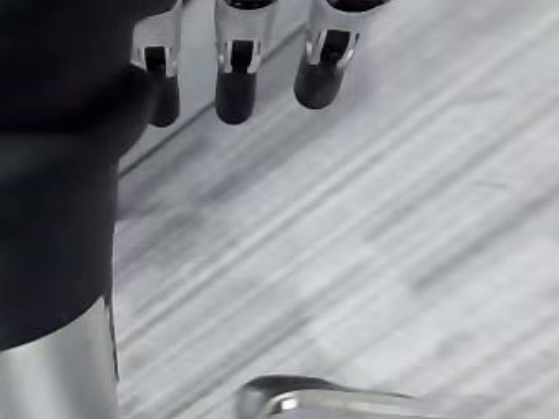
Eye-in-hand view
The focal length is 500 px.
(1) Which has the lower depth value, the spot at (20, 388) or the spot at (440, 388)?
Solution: The spot at (20, 388)
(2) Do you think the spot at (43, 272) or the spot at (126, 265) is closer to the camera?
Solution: The spot at (43, 272)
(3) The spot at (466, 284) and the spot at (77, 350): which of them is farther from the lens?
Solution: The spot at (466, 284)
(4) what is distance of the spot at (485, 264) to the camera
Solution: 22.3 inches
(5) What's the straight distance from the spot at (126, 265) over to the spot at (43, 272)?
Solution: 23.0 inches
